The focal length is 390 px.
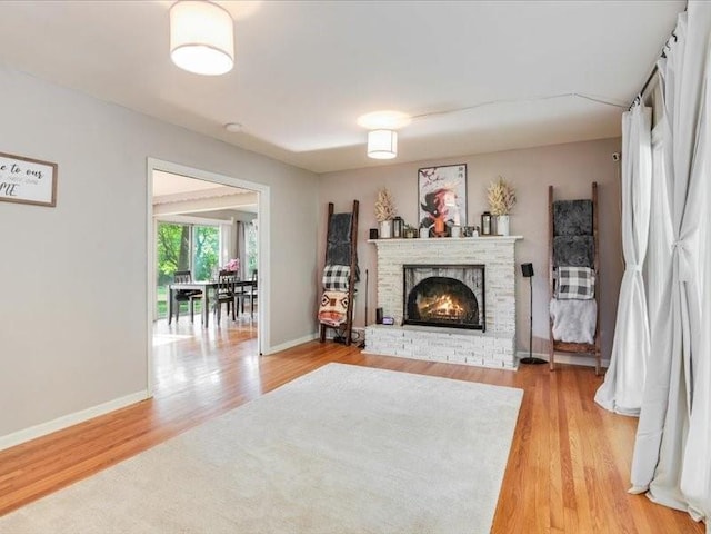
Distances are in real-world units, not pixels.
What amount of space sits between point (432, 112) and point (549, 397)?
2711 mm

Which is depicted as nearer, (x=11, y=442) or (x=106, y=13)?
(x=106, y=13)

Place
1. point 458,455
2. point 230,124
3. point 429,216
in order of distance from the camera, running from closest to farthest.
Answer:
point 458,455 < point 230,124 < point 429,216

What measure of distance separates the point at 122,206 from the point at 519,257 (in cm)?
426

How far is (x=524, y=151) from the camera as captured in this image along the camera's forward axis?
471cm

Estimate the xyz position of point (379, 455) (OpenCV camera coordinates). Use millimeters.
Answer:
(148, 1167, 2430)

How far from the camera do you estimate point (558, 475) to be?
221cm

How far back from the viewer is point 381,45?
2367 millimetres

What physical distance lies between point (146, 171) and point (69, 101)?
0.73 meters

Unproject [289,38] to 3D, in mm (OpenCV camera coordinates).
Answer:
(-385, -1331, 2285)

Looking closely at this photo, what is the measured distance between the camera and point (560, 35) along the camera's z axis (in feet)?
7.45

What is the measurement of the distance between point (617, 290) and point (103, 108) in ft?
17.3

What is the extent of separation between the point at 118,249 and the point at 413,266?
11.3ft

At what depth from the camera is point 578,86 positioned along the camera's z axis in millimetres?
2967

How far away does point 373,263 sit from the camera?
5.70m

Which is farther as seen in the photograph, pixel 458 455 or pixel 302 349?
pixel 302 349

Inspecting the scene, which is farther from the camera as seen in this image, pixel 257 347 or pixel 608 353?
pixel 257 347

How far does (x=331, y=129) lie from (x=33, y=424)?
3.41 meters

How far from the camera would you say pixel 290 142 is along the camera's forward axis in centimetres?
439

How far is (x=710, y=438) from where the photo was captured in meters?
1.72

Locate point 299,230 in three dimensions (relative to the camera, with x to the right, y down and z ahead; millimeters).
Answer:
(-810, -521, 5660)

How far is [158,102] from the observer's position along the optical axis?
10.6 ft

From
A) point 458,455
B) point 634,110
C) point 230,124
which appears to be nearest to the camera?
point 458,455
